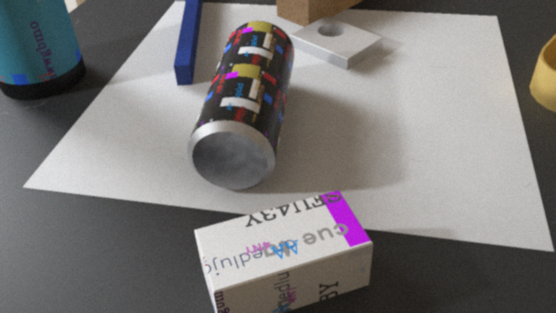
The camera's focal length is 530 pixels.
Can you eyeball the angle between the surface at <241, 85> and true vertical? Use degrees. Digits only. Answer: 85
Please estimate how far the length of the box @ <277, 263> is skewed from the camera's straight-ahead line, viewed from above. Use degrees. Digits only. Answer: 73
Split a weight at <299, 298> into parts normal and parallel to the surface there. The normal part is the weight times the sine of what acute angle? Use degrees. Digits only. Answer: 0
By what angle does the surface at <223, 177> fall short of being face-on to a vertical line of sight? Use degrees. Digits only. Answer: 90
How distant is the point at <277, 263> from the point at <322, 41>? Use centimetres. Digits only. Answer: 25.7
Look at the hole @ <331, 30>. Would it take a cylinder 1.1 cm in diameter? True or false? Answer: True
